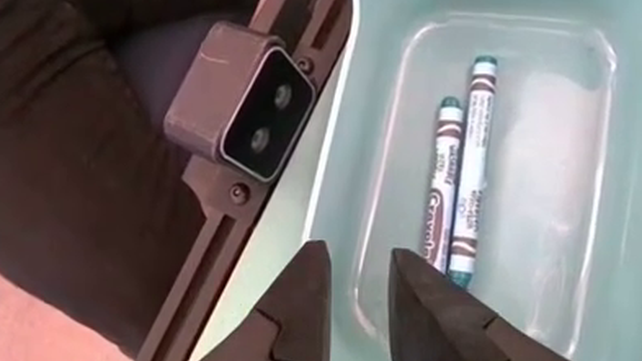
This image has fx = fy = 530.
> How far is point (629, 44) away from point (436, 224)? In cm, please. Answer in JSON.
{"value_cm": 9.1}
> How far is point (520, 77) away from point (165, 245)? In cm, please. Answer in JSON.
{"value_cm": 38.2}
> How far is point (384, 85) away from point (554, 268)? In cm, please. Answer in JSON.
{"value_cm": 9.1}
> Identify whichever of point (384, 85) and point (165, 245) lies farther from the camera. Answer in JSON.
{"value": "point (165, 245)"}
> What is the depth value of point (497, 275)? In cm, please. Answer in JSON.
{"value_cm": 18.9}
> Camera-to-point (629, 44) range? In cm, please. Answer in JSON.
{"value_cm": 18.5}
